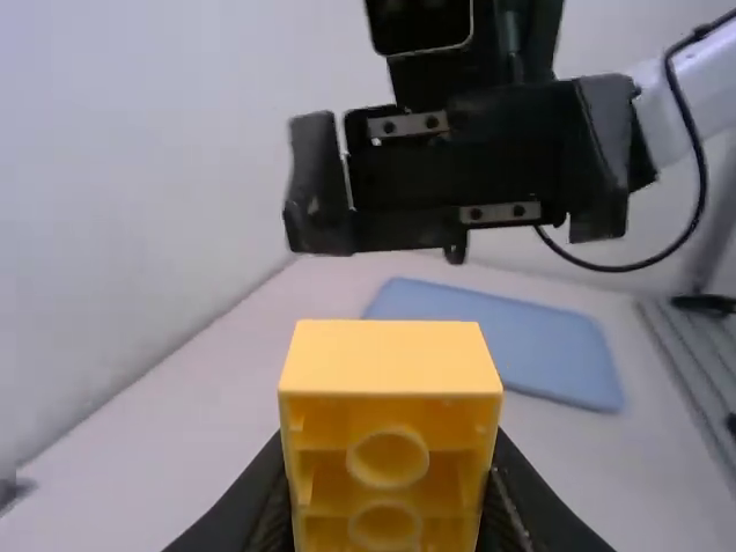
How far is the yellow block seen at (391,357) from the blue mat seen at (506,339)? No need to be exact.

Roughly 0.68 metres in a straight line.

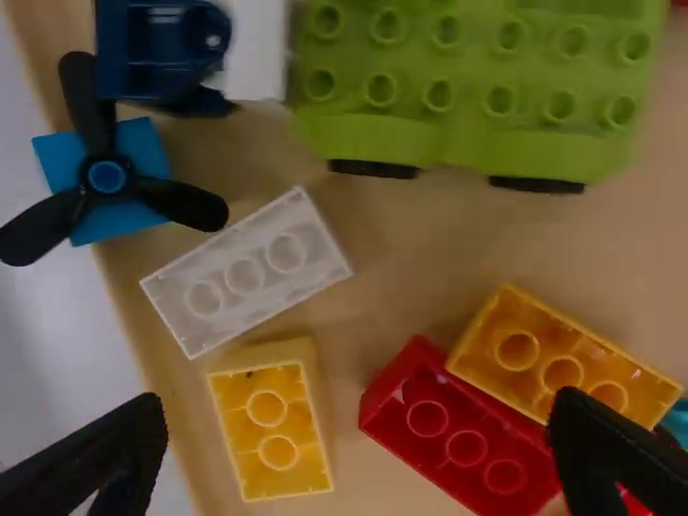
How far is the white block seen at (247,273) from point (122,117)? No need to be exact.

Roughly 0.07 metres in a straight line.

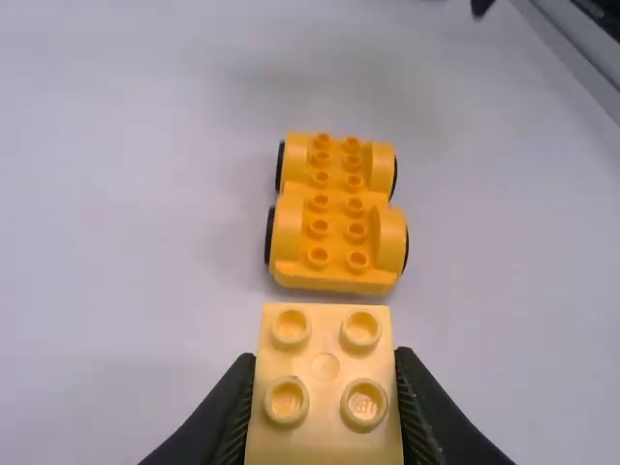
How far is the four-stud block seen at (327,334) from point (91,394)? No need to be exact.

Roughly 0.10 metres in a straight line.

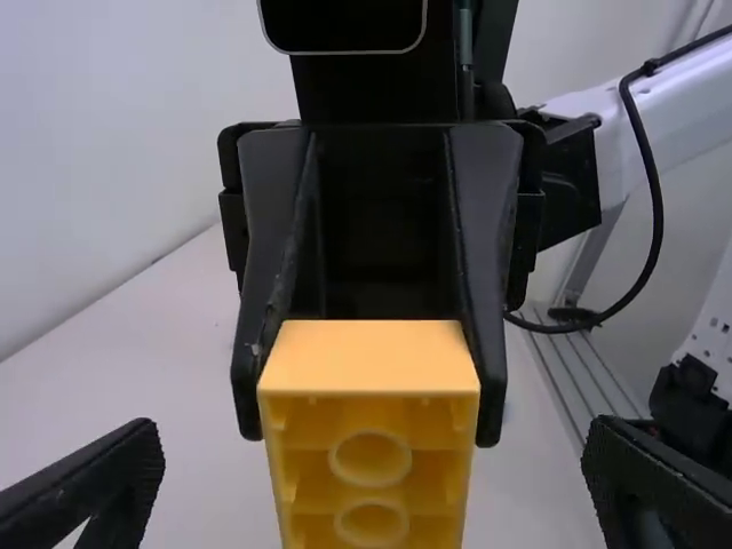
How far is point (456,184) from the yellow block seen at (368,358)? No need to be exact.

Roughly 0.05 metres in a straight line.

